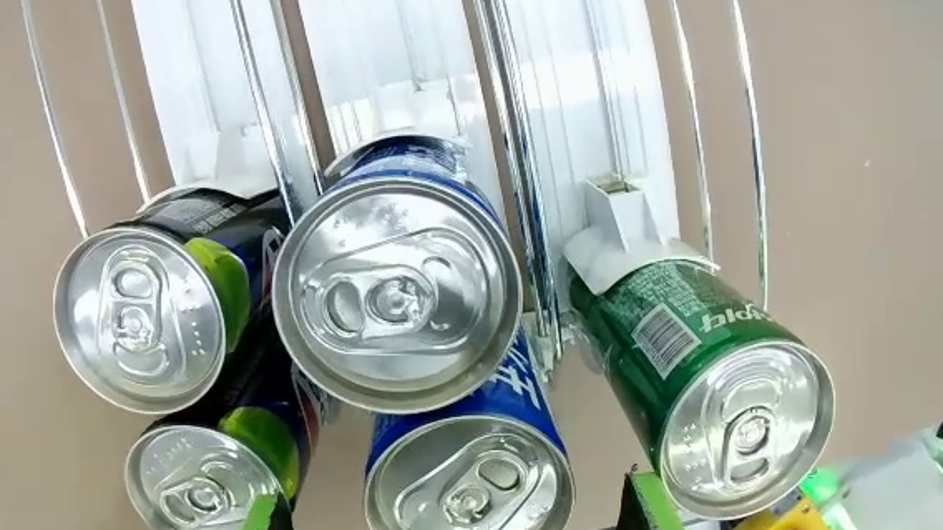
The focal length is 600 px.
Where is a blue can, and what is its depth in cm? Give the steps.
Position in the image: (469, 492)
Edge pixels: (366, 503), (559, 435)
Size in pixels = sqrt((559 - 366)^2 + (503 - 435)^2) = 205 px
True size ≈ 4.9 cm
Depth = focal length * true size / size in pixels = 600 * 4.9 / 205 = 14.3 cm
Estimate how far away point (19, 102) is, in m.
0.239
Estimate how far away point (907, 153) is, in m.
0.228
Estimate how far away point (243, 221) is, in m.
0.176
